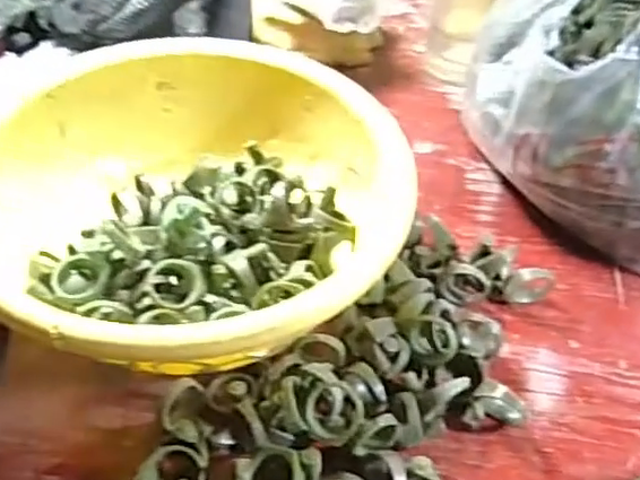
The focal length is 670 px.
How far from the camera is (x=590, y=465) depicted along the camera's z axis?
0.314 m

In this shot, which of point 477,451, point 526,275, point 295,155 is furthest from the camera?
point 295,155

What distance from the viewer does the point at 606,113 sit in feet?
1.173

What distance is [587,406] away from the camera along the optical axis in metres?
0.339

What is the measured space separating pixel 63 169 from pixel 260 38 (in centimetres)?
20.8

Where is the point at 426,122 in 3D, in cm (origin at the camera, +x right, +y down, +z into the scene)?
(8.0, -8.6, 50.9)

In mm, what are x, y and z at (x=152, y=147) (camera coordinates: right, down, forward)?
(-107, -57, 433)

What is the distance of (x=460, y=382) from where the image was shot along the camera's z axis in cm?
31.5

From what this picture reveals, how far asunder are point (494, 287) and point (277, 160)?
0.156 m

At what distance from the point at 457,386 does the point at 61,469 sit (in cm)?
18.9

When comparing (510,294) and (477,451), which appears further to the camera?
(510,294)

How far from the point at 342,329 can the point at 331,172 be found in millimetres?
110

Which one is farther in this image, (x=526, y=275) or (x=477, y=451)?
(x=526, y=275)

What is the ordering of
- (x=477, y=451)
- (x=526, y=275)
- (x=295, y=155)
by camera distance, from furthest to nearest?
1. (x=295, y=155)
2. (x=526, y=275)
3. (x=477, y=451)

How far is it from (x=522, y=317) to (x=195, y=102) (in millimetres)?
242

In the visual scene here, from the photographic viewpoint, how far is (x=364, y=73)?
0.542 meters

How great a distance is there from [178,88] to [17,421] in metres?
0.223

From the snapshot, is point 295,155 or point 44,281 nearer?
point 44,281

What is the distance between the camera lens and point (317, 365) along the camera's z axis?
0.325 meters

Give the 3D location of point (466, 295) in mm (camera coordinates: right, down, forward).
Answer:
(84, 33, 382)

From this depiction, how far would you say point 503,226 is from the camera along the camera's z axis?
16.88 inches

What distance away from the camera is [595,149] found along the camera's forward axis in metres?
0.362

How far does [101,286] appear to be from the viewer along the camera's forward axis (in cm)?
33.9
